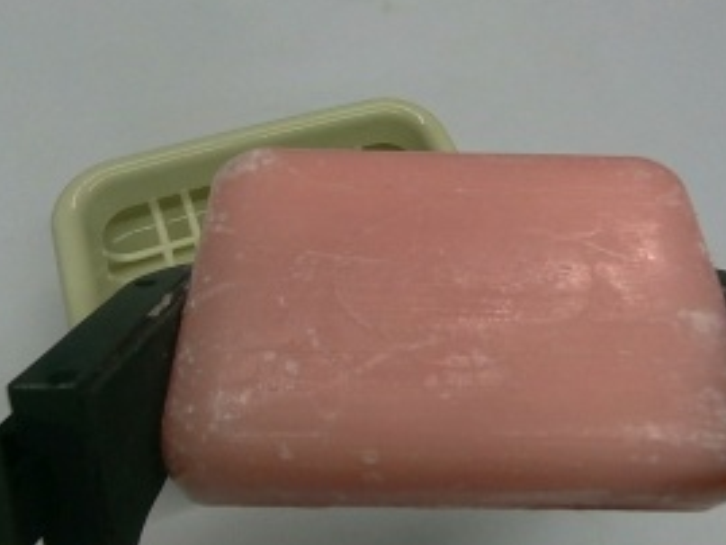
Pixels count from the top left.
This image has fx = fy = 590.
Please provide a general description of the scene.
A pink bar of soap with whitish marks is held between the dark jaws of a gripper. Behind and partly beneath it in the view is a pale yellow-green dish with a slatted base, resting on a plain light grey surface.
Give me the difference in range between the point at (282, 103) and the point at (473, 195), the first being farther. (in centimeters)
15.1 centimetres
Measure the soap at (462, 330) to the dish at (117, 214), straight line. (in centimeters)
14.0 centimetres
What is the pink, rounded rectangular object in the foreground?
It appears to be a bar of soap.
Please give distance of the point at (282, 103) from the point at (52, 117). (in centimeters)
8.6 centimetres
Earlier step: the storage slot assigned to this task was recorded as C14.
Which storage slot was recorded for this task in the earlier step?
The recorded storage slot was C14.
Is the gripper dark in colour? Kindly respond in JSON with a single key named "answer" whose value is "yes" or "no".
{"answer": "yes"}
